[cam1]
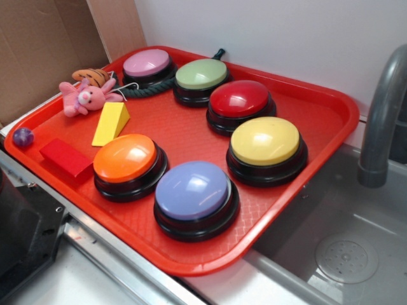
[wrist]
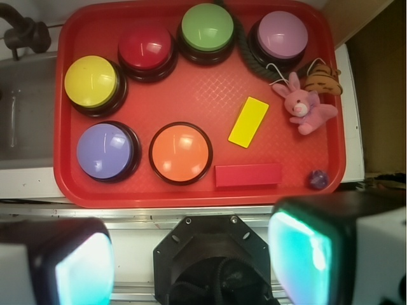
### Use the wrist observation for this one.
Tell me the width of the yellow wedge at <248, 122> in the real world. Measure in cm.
3.1 cm

